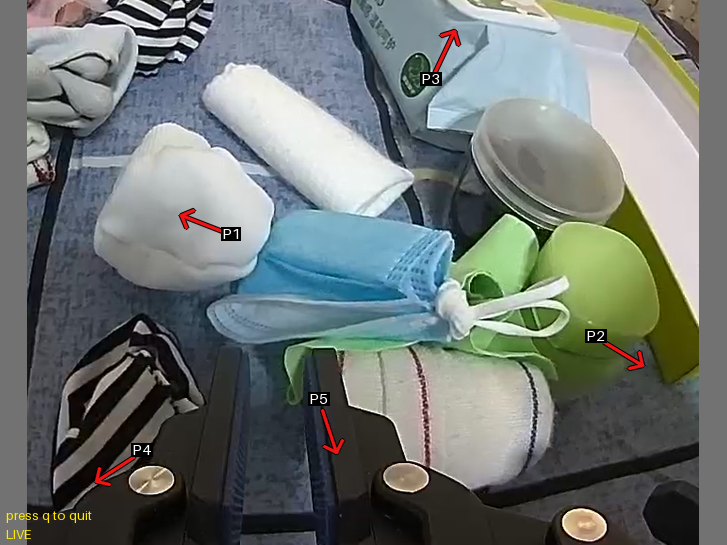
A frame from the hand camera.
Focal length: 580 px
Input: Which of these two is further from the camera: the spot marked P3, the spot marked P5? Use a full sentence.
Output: Given the spot marked P3 and the spot marked P5, the farther one from the lens is the spot marked P3.
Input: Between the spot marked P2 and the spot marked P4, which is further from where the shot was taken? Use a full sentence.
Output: Of the spot marked P4 and the spot marked P2, the one sitting further away is the spot marked P2.
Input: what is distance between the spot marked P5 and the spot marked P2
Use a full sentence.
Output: The actual distance between the spot marked P5 and the spot marked P2 is close to 216 mm.
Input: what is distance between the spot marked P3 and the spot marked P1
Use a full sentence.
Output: As the crow flies, the spot marked P3 to the spot marked P1 is 169 mm.
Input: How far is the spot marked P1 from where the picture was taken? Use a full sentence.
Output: Relative to the camera, the spot marked P1 sits at a depth of 184 mm.
